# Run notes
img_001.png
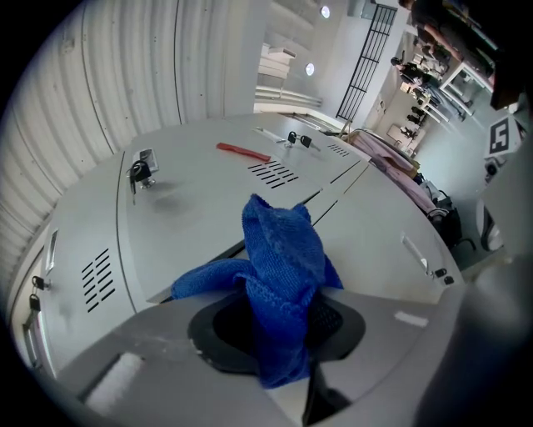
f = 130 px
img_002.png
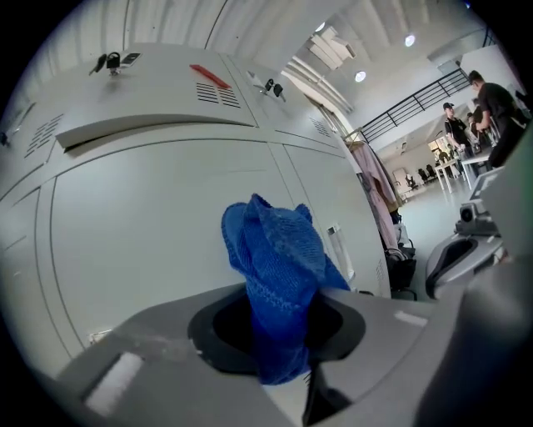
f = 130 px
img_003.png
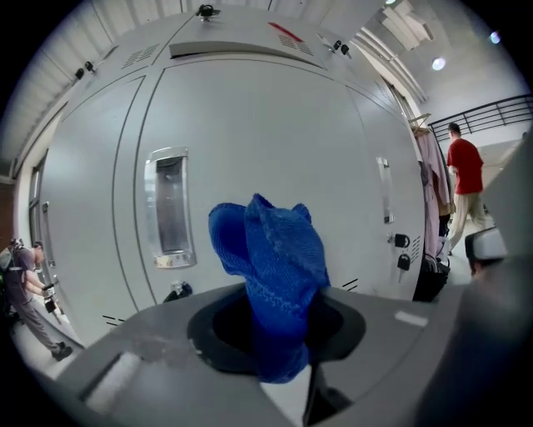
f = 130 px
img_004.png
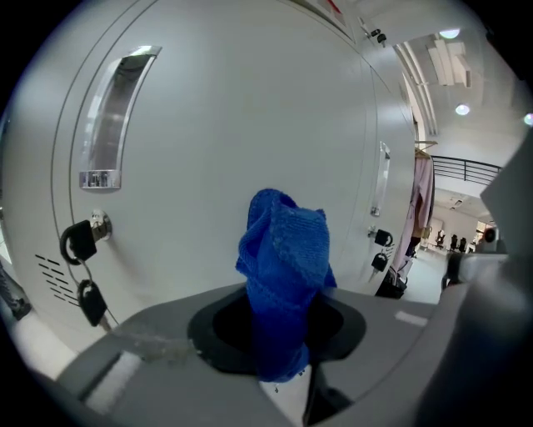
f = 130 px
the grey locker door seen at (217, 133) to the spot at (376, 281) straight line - 0.461 metres.
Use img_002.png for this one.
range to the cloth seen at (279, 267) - 0.067 metres.
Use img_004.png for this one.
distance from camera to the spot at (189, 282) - 0.081 metres.
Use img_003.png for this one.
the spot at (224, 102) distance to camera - 0.100 metres.
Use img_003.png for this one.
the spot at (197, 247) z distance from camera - 0.098 metres.
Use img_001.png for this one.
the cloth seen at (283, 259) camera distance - 0.071 metres.
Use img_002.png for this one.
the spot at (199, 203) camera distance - 0.100 metres.
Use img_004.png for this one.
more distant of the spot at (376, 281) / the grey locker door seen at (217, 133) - The spot at (376, 281).
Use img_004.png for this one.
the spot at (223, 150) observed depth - 0.069 metres.
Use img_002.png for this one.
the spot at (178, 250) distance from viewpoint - 0.082 metres.
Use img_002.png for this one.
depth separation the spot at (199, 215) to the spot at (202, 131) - 0.021 metres.
